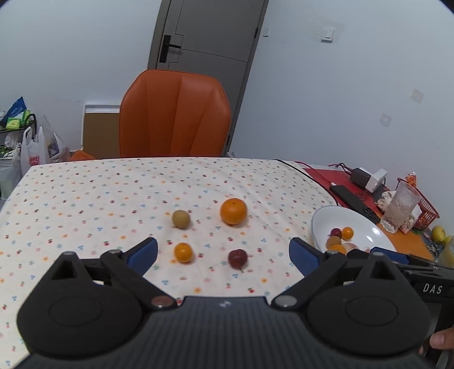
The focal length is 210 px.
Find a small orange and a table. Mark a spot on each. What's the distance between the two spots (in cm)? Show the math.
Small orange: pixel (183, 252), depth ≈ 25.2 cm
Table: pixel (85, 199), depth ≈ 30.2 cm
Difference across the image ≈ 19.5 cm
Depth difference = 30.2 - 25.2 = 5.0 cm
Straight-line distance = sqrt(difference across the image^2 + depth difference^2) = sqrt(19.5^2 + 5.0^2) = 20.1 cm
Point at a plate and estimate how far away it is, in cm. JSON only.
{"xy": [366, 224], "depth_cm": 36.8}
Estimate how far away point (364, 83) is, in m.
0.774
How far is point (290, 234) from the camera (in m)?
0.349
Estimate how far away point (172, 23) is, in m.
1.256
